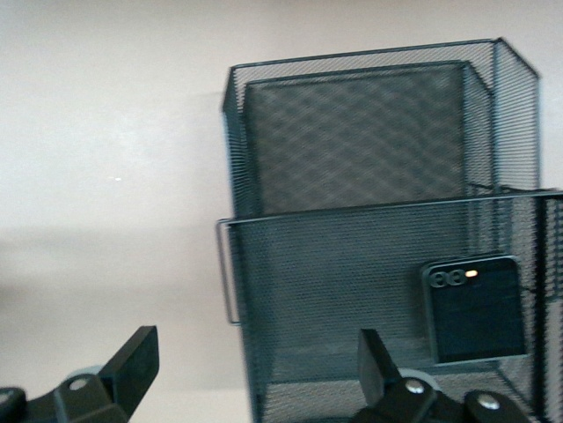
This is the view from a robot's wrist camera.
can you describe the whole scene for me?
a dark mesh organizer stands out against a plain, pale surface, with a dark phone showing its camera lenses at the front section. black gripper parts with silver screws poke in from the bottom. the left side is mostly empty.
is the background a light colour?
yes, it's pale.
From this vantage point, how far off is the spot at (286, 57) (millimetres)?
378 millimetres
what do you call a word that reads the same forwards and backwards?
it's called a palindrome.
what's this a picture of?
it shows a dark wire mesh holder with two sections against a pale background, with a black phone by the front one and black gripper parts along the bottom edge.
